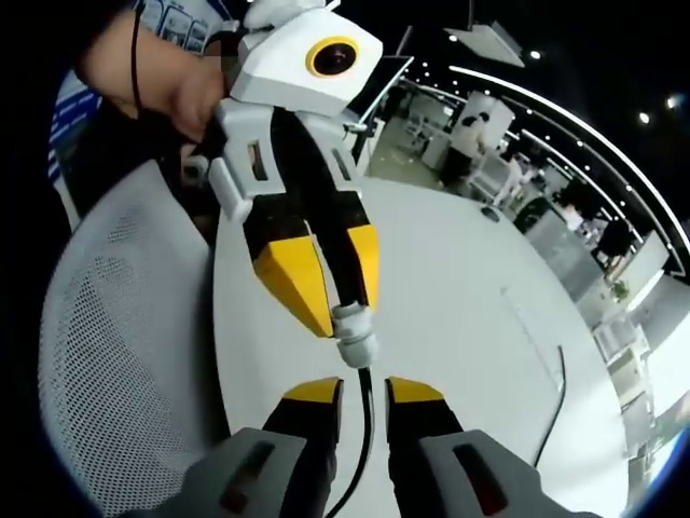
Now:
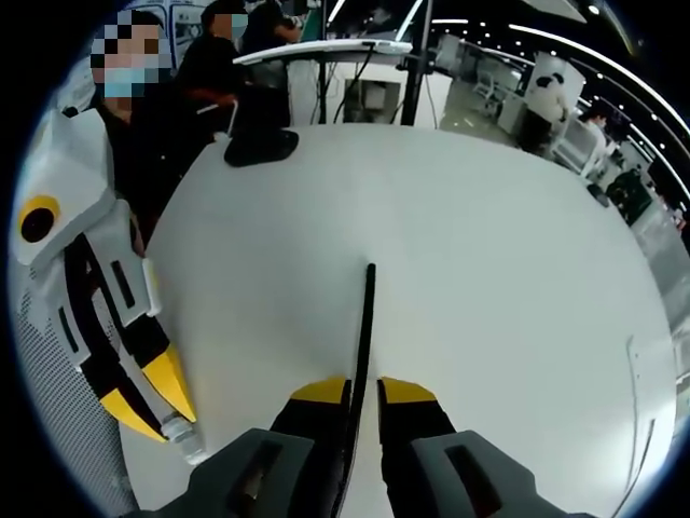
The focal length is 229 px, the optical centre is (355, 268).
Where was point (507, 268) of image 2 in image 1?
[409, 244]
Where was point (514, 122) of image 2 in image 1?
[438, 158]
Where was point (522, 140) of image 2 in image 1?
[443, 174]
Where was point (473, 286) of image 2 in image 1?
[394, 249]
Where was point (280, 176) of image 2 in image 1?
hidden
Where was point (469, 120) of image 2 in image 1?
[396, 156]
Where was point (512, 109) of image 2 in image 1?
[437, 146]
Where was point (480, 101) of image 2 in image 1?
[408, 139]
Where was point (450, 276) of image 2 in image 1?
[383, 245]
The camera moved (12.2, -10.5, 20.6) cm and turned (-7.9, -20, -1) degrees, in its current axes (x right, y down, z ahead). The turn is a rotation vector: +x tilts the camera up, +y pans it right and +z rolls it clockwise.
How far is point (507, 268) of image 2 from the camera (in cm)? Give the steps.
Match in image 1: (409, 244)
Lens distortion: too large to triangulate
Depth ≈ 17.8 cm
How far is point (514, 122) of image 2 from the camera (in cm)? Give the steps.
Match in image 1: (438, 158)
Lens distortion: too large to triangulate
Depth ≈ 225.8 cm
